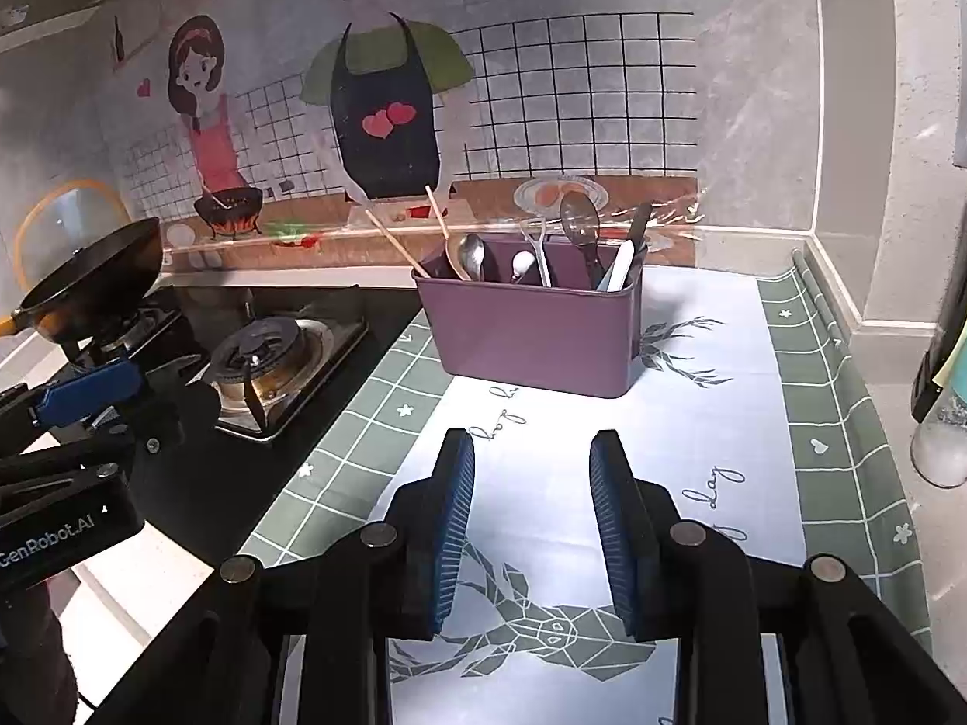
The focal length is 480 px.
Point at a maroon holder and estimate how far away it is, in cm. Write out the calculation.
Pixel: (570, 338)
Endpoints: (419, 293), (640, 325)
Size in pixels = sqrt((640 - 419)^2 + (325 - 293)^2) = 223 px
Real size: about 18.8 cm
Depth = focal length * real size / size in pixels = 480 * 18.8 / 223 = 40.5 cm
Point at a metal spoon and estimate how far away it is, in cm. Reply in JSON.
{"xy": [578, 212], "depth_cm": 40.2}
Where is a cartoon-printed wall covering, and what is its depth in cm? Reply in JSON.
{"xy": [483, 1], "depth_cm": 46.4}
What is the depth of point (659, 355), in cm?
43.7
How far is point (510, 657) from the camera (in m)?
0.22
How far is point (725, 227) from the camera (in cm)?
53.6
